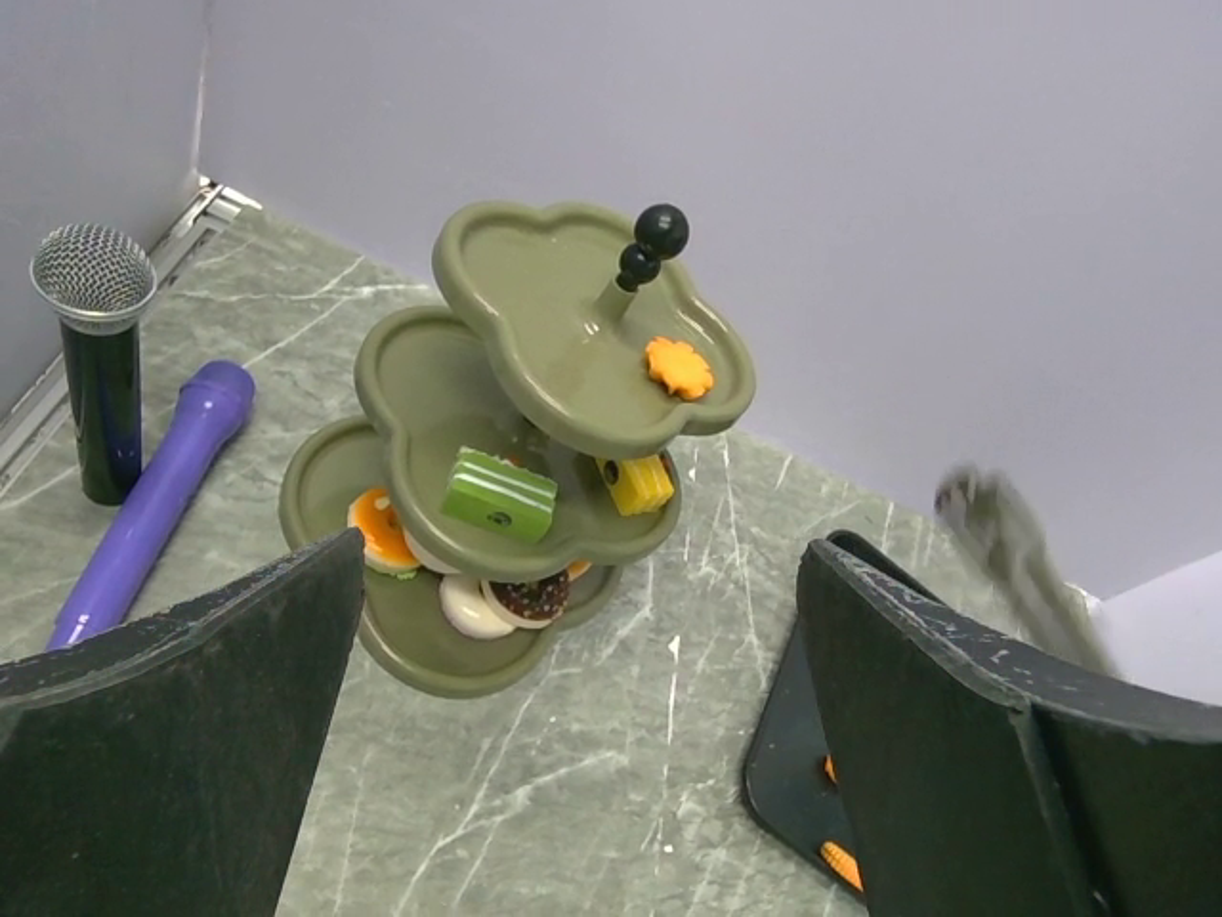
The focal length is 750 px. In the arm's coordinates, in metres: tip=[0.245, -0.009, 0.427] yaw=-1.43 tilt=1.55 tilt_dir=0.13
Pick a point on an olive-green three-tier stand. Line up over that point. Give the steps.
Olive-green three-tier stand: pixel (527, 371)
Spot straight below the gripper: (284, 869)
Gap right in the image ≈ 0.029 m
Gap up in the image ≈ 0.187 m
Image right, in the arm's axes = (cos(yaw), sin(yaw)) = (cos(-1.43), sin(-1.43)) = (0.140, -0.990)
Image up, in the arm's axes = (-sin(yaw), cos(yaw)) = (0.990, 0.140)
Move = gap right × image right + gap up × image up = 0.029 × (0.140, -0.990) + 0.187 × (0.990, 0.140) = (0.189, -0.003) m
Goal = tip + move = (0.245, -0.009) + (0.189, -0.003) = (0.434, -0.012) m
Distance to move = √(0.189² + (-0.003)²) = 0.189 m
Lined up before moving (within 0.02 m)? 0.189 ≥ 0.02, so no
